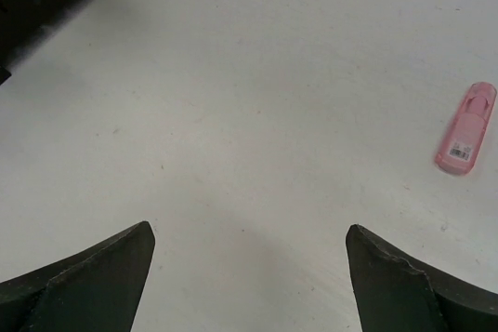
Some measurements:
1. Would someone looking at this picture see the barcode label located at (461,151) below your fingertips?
no
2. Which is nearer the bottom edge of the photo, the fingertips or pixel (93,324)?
pixel (93,324)
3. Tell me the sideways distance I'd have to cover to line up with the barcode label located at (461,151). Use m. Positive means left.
-0.155
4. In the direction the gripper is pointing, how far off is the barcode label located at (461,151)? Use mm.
117
